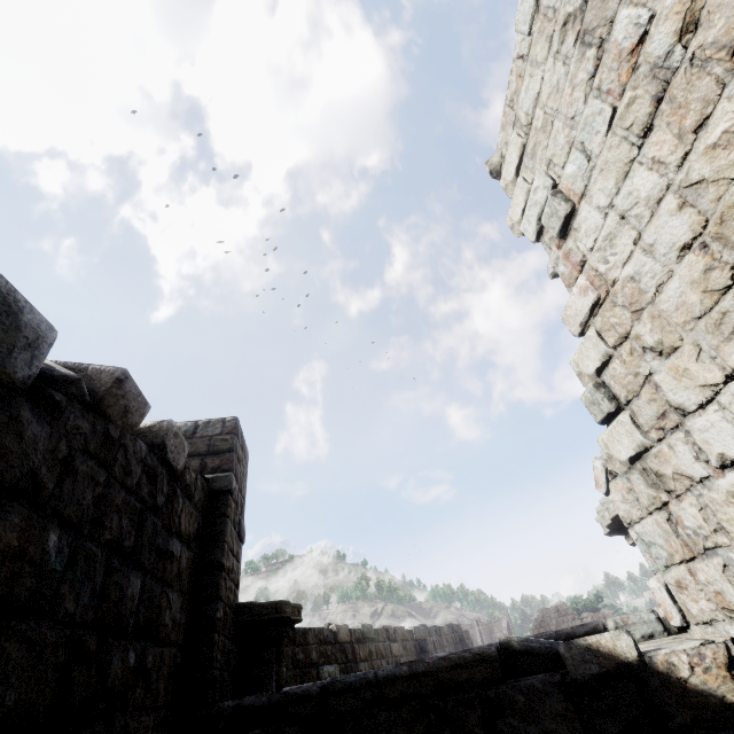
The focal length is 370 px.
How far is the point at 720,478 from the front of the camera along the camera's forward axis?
8.77 ft

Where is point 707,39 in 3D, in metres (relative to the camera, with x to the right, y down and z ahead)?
(2.10, -2.02, 2.27)

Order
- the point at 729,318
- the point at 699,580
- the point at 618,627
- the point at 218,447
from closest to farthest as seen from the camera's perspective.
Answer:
1. the point at 729,318
2. the point at 699,580
3. the point at 618,627
4. the point at 218,447

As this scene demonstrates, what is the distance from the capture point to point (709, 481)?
2.77m

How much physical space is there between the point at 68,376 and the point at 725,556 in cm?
489

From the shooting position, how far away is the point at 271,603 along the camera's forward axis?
568 centimetres

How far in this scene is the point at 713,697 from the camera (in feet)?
8.55

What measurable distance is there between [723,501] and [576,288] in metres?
2.18

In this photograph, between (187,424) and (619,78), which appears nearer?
(619,78)

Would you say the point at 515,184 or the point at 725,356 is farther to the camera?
the point at 515,184

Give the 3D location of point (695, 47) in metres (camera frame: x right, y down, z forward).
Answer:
(2.10, -2.04, 2.34)

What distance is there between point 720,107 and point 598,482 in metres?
3.39

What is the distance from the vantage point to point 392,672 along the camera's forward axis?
3410mm

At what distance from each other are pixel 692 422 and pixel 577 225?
2.09 metres

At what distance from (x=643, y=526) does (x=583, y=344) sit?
6.04 feet

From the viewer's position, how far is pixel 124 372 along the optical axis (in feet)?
9.72

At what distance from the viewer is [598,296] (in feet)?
11.7

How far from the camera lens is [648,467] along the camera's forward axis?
333 centimetres

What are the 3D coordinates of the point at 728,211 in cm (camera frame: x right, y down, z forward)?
(228, -98, 231)

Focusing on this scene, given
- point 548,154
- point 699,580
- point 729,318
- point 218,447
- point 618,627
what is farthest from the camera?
point 218,447

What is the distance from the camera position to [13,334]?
1.90m

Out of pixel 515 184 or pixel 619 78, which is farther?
pixel 515 184

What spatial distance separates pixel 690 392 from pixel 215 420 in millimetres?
6042
